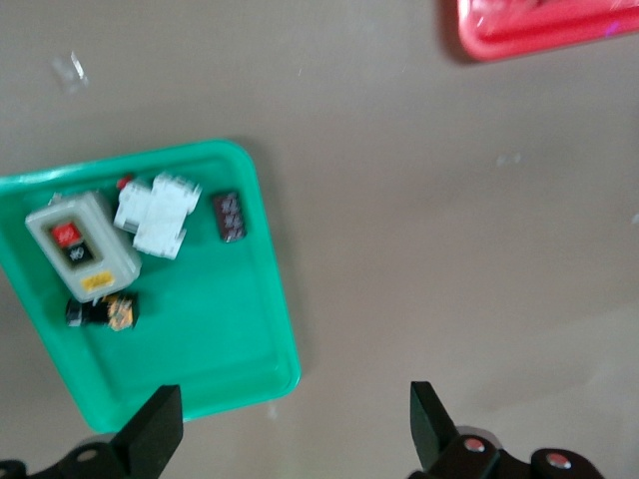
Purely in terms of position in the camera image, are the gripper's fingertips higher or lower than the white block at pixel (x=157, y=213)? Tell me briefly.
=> The gripper's fingertips are lower in the camera image.
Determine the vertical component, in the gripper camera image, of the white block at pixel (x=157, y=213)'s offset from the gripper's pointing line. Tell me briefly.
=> That's 7.3 cm up, gripper frame.
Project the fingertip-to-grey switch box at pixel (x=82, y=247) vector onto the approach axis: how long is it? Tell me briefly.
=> Looks like 20.7 cm.
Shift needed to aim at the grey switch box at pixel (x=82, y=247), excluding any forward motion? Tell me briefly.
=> Just 22.0 cm left and 4.0 cm up.
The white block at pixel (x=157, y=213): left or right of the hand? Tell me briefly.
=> It's left for the white block at pixel (x=157, y=213).
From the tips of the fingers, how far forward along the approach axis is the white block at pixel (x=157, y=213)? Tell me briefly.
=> 22.7 cm more.
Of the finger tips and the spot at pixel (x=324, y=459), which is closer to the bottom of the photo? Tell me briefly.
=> The spot at pixel (x=324, y=459) is closer to the bottom edge than the finger tips.
